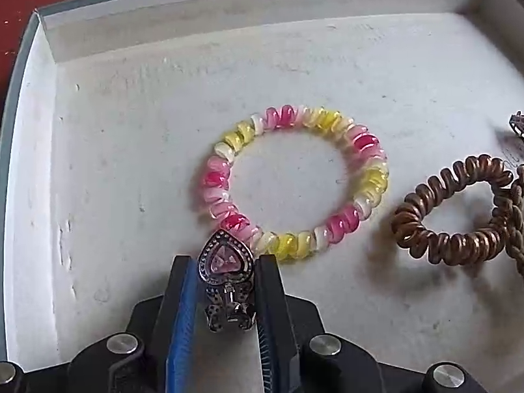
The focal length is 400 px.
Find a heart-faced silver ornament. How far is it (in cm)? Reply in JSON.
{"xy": [225, 270], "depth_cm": 12.4}
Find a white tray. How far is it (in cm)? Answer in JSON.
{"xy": [106, 135], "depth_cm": 16.8}
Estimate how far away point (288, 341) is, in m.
0.080
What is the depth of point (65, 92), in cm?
18.4
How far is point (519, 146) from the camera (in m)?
0.161
